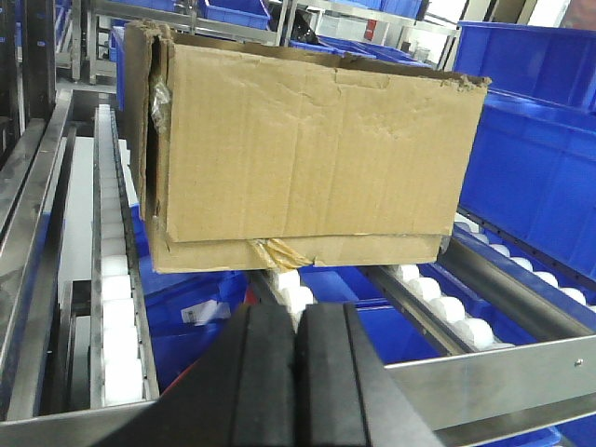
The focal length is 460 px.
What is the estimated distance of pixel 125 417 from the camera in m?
0.259

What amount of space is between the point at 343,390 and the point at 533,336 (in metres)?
0.476

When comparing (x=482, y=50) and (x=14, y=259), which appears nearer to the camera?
(x=14, y=259)

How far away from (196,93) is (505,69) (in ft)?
2.584

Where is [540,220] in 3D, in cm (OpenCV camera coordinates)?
(34.8, 2.4, 64.3)

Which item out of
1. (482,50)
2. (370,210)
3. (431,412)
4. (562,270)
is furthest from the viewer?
(482,50)

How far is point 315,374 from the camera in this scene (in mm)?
81

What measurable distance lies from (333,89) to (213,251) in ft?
0.576

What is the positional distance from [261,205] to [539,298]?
29.4 cm

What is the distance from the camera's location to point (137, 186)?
0.418 m

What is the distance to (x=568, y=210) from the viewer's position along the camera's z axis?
1.991 ft

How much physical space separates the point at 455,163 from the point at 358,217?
11.6cm

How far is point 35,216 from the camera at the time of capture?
0.464m

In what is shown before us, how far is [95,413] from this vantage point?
0.827ft

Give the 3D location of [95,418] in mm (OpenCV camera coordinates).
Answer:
(-104, 116, 251)

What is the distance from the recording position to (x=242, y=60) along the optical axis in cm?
35.3

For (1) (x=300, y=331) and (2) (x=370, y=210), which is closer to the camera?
(1) (x=300, y=331)

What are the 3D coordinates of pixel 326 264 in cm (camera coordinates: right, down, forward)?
(3.9, 6.2, 46.5)

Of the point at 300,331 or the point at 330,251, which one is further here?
the point at 330,251

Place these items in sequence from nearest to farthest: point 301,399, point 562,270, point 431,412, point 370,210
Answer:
point 301,399
point 431,412
point 370,210
point 562,270

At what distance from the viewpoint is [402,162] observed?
0.445m

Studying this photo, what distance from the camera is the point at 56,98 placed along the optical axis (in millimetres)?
922

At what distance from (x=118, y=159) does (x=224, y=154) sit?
1.314ft
